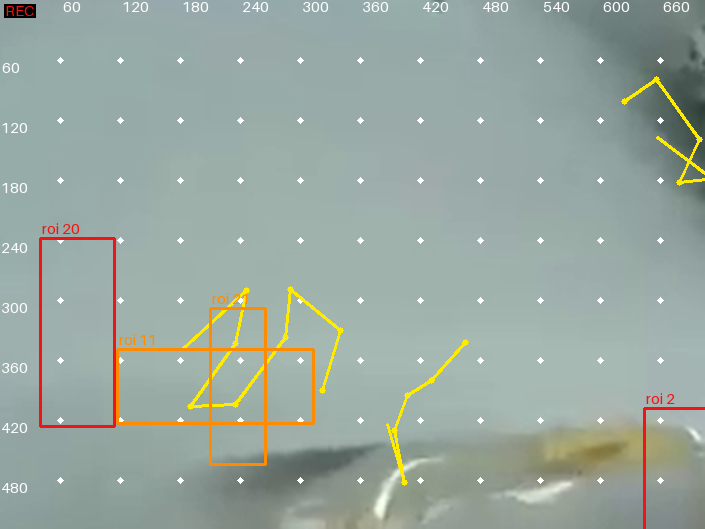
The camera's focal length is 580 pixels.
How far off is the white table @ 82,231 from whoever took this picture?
~177 mm.
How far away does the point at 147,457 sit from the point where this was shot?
~161 mm.
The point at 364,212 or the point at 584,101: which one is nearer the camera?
The point at 364,212.
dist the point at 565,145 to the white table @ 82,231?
~285 mm.
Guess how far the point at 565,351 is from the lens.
~274 mm.
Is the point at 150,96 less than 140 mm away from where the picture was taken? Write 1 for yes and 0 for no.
0
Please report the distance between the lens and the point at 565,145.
~345 mm.
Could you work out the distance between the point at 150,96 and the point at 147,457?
~135 mm.
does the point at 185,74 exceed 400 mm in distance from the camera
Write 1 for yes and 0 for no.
0
